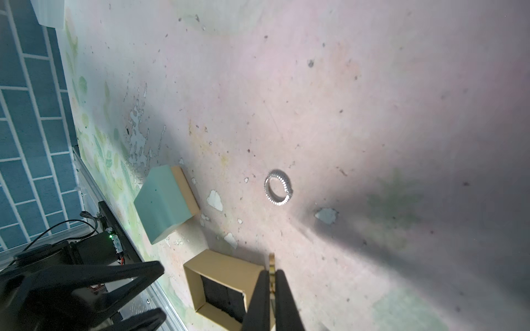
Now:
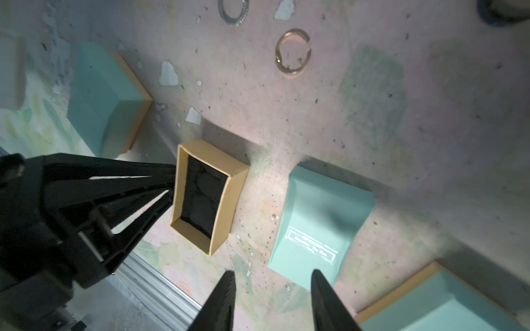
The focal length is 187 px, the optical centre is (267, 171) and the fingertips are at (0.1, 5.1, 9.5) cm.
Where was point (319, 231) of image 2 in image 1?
out of view
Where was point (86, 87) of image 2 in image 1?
[150, 199]
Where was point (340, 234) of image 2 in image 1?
out of view
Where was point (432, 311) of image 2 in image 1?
out of view
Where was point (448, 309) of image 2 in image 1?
out of view
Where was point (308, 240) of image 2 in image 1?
out of view
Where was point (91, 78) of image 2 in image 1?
[154, 196]
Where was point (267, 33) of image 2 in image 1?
[307, 223]
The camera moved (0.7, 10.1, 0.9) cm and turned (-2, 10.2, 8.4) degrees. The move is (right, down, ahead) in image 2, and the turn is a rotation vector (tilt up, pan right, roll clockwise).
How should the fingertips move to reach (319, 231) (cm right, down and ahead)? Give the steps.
Match in image 1: out of view, so can't triangulate
Estimated depth: about 12.0 cm
Right of the camera: about 3.4 cm
Down from the camera: about 3.6 cm
From the fingertips = (right, down, depth) - fingertips = (3.4, 3.6, 12.0) - (0.1, 5.1, 9.5) = (3.3, -1.5, 2.5) cm
If I closed now, would that point be between the fingertips? no
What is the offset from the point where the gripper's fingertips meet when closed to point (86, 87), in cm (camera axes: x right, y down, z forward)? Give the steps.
Match in image 1: (150, 199)
Lens distortion: small
With the camera's turn undone = (150, 199) rotated by (2, -10.2, -8.4) degrees = (104, 217)
Parallax in y = 217 - 87 = 130 px
Pixels from centre = 217 - 171 = 46 px
Depth = (focal length * move down - pixels from centre * move ahead) / parallax = (187 * 10.1 - 46 * 0.9) / 130 = (1888.7 - 41.4) / 130 = 1847.3 / 130 = 14.2 cm
Right of the camera: about -13.8 cm
Down from the camera: about -5.9 cm
From the fingertips = (right, down, depth) - fingertips = (-13.8, -5.9, 14.2) - (0.1, 5.1, 9.5) = (-13.9, -11.0, 4.7) cm
If I closed now, would that point be between the fingertips? no
